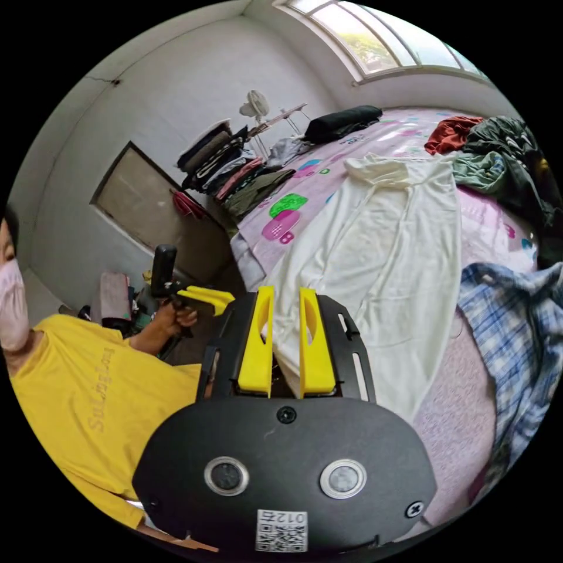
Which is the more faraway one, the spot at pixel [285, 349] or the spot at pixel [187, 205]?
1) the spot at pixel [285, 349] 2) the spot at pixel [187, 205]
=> 2
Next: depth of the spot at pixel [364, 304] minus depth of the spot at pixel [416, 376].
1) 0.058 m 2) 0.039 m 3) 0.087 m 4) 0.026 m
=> 3
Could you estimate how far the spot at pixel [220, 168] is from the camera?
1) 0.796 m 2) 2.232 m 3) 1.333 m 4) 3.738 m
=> 1
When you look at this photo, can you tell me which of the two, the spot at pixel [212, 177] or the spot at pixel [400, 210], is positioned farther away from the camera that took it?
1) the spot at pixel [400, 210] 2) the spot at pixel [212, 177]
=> 2
